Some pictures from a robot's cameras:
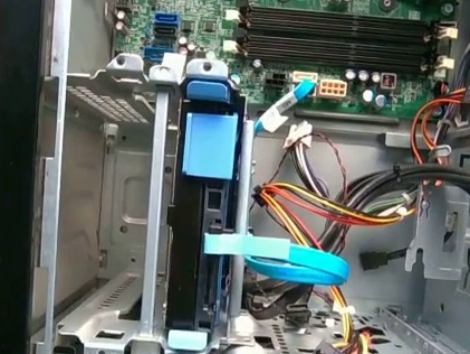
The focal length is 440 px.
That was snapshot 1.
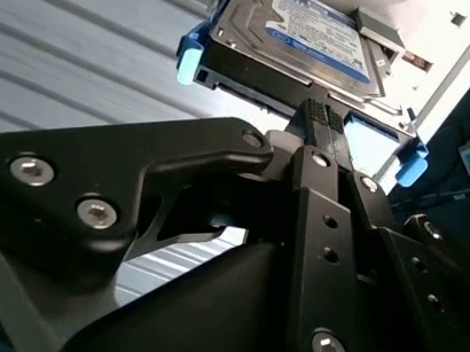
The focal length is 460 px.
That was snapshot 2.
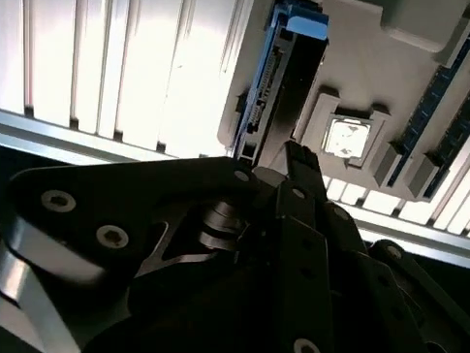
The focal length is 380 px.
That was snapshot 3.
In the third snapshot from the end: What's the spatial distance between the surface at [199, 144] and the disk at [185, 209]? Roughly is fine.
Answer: Around 3 cm.
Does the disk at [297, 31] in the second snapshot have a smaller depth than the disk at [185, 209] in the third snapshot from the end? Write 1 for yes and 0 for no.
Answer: 0
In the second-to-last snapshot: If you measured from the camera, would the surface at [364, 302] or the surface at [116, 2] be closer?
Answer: The surface at [364, 302].
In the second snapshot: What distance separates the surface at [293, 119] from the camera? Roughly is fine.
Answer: Around 16 cm.
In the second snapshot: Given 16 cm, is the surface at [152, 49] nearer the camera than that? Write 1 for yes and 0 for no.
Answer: 0
